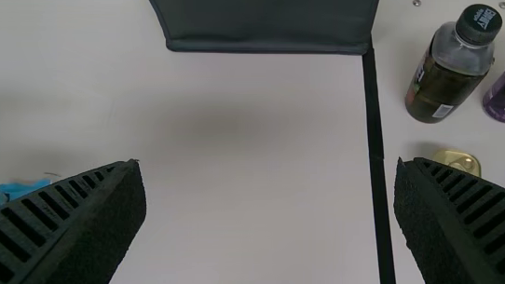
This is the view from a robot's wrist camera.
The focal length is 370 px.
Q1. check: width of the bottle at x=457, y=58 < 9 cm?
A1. yep

